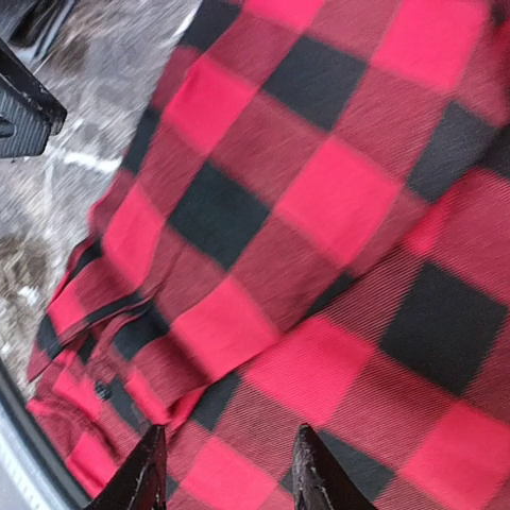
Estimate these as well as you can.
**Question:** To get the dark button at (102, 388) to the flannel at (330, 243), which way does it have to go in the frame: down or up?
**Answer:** Up.

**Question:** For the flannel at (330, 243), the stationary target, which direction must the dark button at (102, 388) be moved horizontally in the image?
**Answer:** Right.

